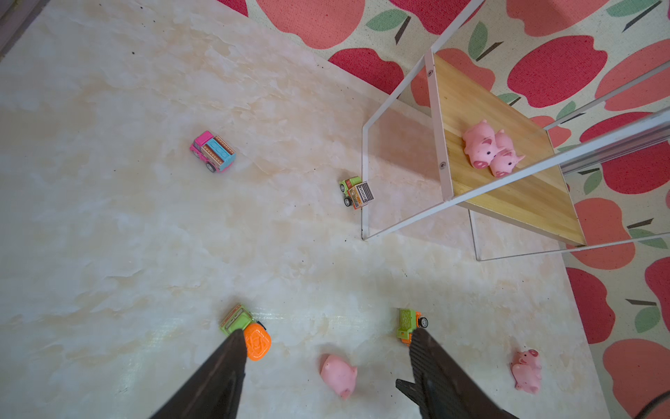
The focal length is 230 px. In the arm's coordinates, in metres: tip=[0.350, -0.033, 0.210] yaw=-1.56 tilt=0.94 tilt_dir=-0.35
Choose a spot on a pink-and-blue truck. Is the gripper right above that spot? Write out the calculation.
Pink-and-blue truck: pixel (210, 149)
Where the gripper would land: (254, 321)
Offset right in the picture ≈ -0.068 m
Offset up in the picture ≈ 0.168 m
Picture right, in the arm's axes = (cos(yaw), sin(yaw)) = (cos(-1.56), sin(-1.56)) = (0.011, -1.000)
Picture up, in the arm's axes = (-sin(yaw), cos(yaw)) = (1.000, 0.011)
Move = offset right × picture right + offset up × picture up = -0.068 × (0.011, -1.000) + 0.168 × (1.000, 0.011) = (0.167, 0.070) m
New position = tip + move = (0.350, -0.033) + (0.167, 0.070) = (0.517, 0.037) m
Length of the move = √(0.167² + 0.070²) = 0.181 m
Lined up (within 0.02 m)? 0.181 ≥ 0.02, so no
